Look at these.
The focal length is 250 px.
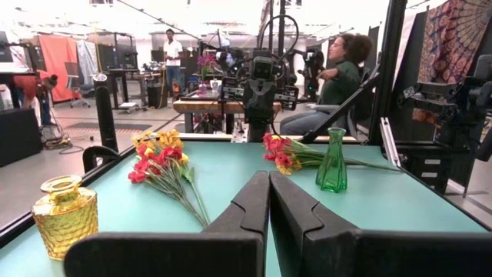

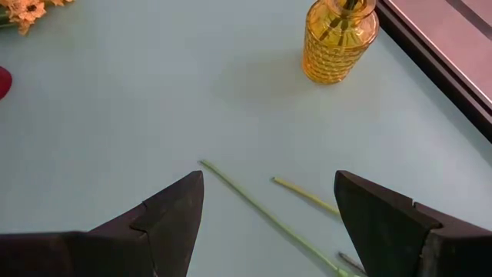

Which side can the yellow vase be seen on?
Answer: right
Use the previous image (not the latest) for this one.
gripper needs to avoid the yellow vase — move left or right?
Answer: right
